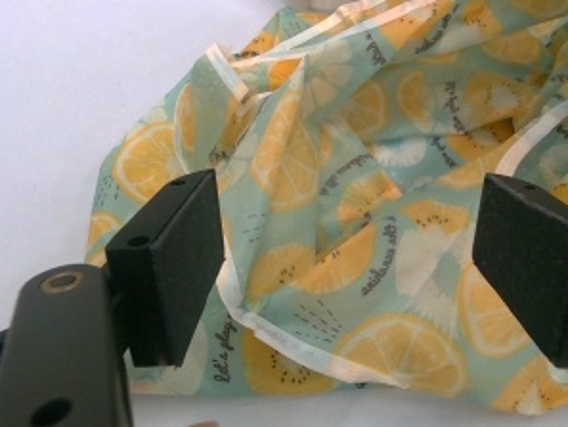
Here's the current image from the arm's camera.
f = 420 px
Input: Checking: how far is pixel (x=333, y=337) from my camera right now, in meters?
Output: 0.145m.
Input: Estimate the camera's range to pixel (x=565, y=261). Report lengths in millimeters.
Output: 74mm.
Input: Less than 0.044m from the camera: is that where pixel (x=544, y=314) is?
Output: Nope.
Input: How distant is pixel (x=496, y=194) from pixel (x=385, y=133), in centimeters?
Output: 14.4cm.
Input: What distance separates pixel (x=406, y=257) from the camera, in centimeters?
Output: 15.5cm.
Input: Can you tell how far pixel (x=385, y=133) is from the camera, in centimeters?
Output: 23.5cm.
